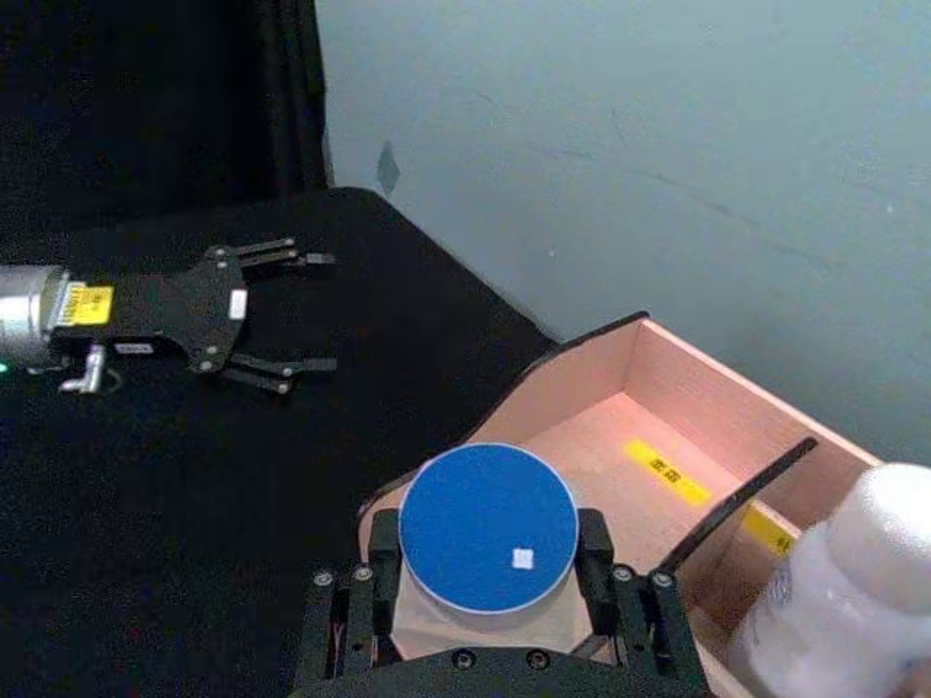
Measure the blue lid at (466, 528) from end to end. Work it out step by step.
Physical size ≈ 4.5 cm
Opposite edges: (400, 528), (576, 528)
Apparent size = 576 - 400 = 176 px
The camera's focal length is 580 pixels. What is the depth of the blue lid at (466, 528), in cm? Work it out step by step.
Distance from the camera = focal length * physical size / apparent size = 580 * 4.5 / 176 = 14.8 cm
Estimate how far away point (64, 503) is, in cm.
37.4
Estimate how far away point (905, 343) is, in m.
0.290
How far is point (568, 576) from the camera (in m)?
0.150
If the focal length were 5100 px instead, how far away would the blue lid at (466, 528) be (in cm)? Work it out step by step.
Distance from the camera = focal length * physical size / apparent size = 5100 * 4.5 / 176 = 130.4 cm
